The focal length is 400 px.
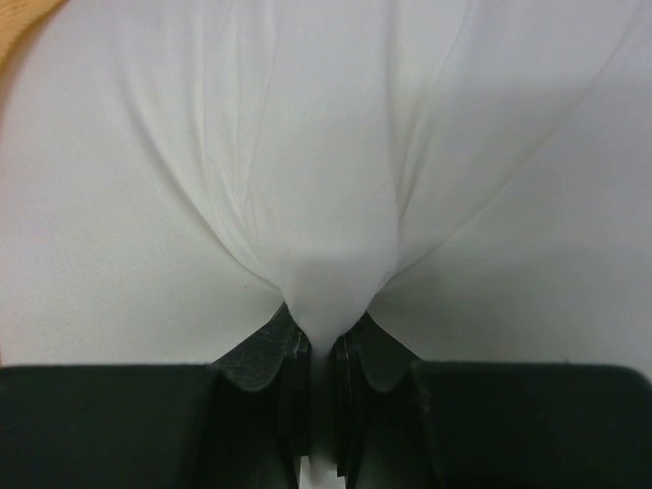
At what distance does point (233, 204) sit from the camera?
14.9 centimetres

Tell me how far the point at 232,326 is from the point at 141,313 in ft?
0.114

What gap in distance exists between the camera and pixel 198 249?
0.151 metres

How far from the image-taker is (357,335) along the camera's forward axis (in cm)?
9.5

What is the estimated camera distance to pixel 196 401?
31mm

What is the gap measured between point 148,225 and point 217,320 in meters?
0.046

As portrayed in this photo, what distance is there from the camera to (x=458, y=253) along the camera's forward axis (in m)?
0.142

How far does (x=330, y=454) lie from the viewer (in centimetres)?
10.1

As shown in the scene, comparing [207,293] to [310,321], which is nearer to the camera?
[310,321]

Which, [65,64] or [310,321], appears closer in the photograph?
[310,321]

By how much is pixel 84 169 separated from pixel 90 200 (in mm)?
13

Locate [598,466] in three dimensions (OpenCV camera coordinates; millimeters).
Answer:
(19, 16, 29)

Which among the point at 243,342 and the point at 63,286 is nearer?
the point at 243,342

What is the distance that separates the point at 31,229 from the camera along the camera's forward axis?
15.5 cm

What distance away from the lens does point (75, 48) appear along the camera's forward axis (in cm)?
15.5

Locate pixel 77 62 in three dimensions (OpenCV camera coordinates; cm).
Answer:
(-9.9, -7.4, 15.6)
